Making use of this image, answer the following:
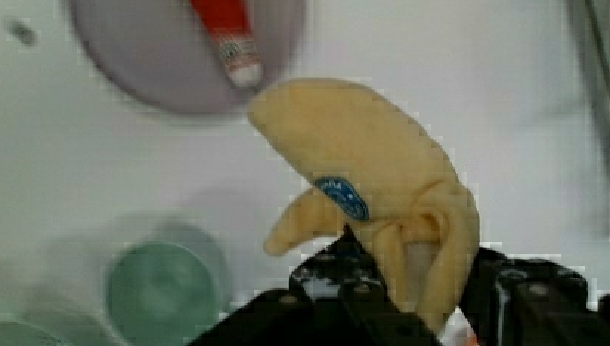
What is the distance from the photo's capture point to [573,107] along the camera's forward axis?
0.56 meters

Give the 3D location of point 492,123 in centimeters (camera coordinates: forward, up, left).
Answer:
(55.9, 6.1, -23.2)

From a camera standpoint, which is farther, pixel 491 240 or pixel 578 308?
pixel 491 240

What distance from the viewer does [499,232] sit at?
567 mm

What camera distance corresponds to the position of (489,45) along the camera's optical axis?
21.70 inches

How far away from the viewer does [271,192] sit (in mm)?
546

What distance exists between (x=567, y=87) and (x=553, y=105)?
28mm

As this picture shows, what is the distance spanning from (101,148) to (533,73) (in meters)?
0.53

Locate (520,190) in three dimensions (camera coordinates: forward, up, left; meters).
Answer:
(0.565, -0.021, -0.269)

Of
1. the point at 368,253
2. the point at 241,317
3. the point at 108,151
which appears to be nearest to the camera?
the point at 241,317

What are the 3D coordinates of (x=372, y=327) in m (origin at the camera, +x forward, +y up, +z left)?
(0.086, -0.029, -0.013)

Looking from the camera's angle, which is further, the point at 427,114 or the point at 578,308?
the point at 427,114

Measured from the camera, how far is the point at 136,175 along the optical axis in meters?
0.54

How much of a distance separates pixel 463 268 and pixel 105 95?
0.50m

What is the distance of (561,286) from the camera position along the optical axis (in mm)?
121

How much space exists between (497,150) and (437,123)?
0.08 meters

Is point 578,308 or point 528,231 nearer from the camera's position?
point 578,308

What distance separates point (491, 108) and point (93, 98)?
0.48m

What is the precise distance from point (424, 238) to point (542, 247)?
0.50 meters

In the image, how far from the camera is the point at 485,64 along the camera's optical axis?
0.55 m

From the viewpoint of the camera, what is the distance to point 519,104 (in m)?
0.56

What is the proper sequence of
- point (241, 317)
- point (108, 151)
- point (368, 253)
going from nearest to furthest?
point (241, 317), point (368, 253), point (108, 151)

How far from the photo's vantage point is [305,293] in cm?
11.4
